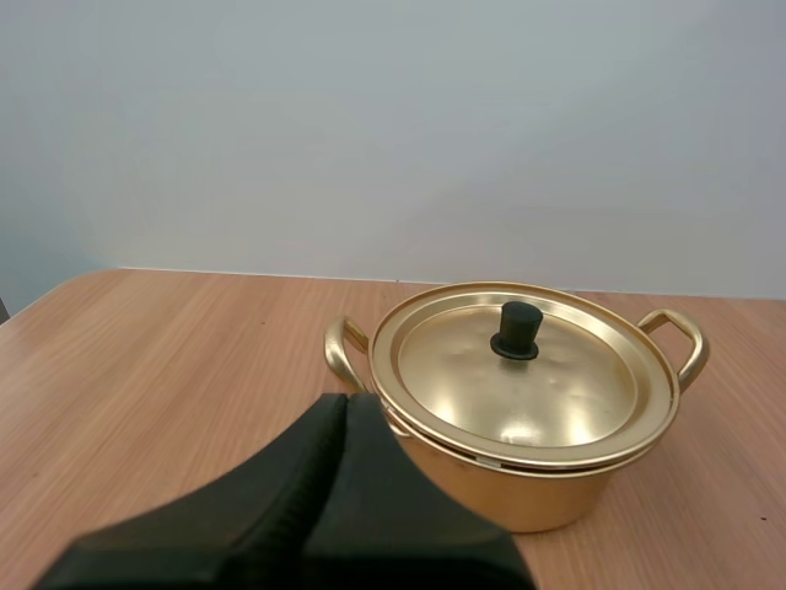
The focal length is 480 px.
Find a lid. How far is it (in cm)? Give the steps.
Pixel: (558, 386)
Opposite edges: (371, 346), (676, 407)
Size in the image = √((676 − 371)² + (407 − 346)²) = 311 px
True size ≈ 16.2 cm
Depth = focal length × true size / size in the image = 480 × 16.2 / 311 = 25.0 cm
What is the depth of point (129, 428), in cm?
31.5
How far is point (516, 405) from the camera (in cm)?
23.8
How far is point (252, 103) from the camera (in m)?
0.422
